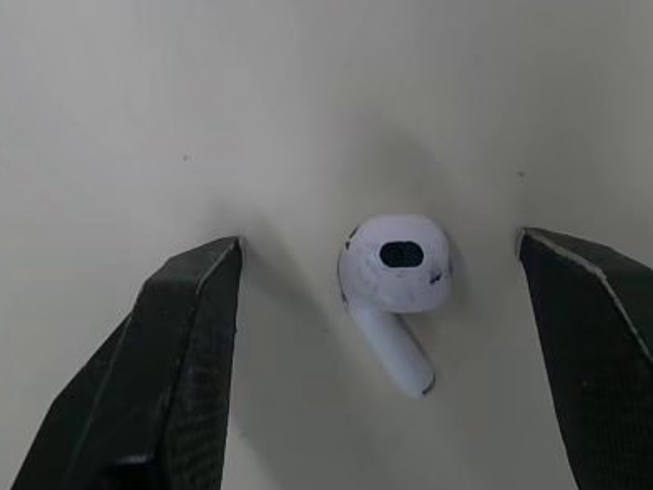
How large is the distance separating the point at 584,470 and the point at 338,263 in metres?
0.04

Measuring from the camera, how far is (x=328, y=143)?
99 millimetres

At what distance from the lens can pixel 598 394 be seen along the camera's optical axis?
0.252ft

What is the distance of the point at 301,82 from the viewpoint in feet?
0.32

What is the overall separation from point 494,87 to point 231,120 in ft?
0.13

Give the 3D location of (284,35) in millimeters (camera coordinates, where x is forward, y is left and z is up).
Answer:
(95, 6, 31)

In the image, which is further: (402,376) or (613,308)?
(402,376)

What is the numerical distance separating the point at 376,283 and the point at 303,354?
19 millimetres

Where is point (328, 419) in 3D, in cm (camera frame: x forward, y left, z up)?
(11.3, 0.0, -3.0)

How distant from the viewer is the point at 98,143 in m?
0.10

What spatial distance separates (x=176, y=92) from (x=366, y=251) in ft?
0.12

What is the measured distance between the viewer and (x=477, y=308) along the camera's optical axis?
0.349 feet

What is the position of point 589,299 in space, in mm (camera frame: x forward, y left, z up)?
(79, -32, -7)

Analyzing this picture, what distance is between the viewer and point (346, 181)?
10.1 centimetres

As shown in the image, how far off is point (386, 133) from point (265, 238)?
2.5 cm

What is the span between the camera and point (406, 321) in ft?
0.35

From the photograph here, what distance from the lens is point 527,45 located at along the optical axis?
94 mm

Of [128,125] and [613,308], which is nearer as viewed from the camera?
[613,308]

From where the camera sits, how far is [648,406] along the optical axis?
0.216 ft

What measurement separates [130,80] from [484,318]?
68 mm
